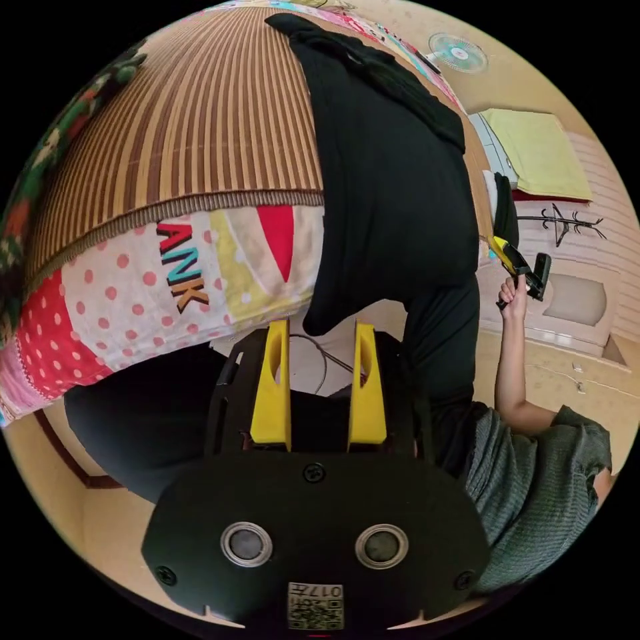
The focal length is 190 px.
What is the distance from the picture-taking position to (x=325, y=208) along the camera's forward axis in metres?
0.183

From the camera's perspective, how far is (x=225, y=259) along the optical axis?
0.155 m

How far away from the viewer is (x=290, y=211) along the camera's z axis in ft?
0.555

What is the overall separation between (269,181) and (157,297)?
15.2 centimetres

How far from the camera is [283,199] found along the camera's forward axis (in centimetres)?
16.2

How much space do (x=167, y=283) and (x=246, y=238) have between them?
0.274ft

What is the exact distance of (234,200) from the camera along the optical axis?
5.42 inches

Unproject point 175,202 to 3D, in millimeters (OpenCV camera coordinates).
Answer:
(-125, -105, 109)

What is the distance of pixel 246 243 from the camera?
0.523 ft

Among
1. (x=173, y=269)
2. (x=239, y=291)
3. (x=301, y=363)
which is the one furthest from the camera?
(x=301, y=363)

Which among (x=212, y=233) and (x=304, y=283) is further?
(x=304, y=283)

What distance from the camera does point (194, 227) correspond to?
0.127 metres

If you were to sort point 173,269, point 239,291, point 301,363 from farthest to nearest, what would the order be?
point 301,363 → point 239,291 → point 173,269

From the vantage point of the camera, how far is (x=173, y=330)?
0.156 metres

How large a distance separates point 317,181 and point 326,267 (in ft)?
0.335

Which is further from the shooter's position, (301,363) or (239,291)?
(301,363)

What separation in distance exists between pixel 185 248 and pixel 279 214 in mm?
94

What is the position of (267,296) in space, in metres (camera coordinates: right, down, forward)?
(-0.062, -0.034, 0.201)

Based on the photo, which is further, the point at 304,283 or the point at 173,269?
the point at 304,283

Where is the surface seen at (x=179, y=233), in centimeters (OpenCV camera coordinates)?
(-12.2, -8.0, 12.1)

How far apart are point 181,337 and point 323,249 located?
0.605 feet

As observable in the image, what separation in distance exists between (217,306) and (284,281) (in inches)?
3.01

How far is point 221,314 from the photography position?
18.3 centimetres
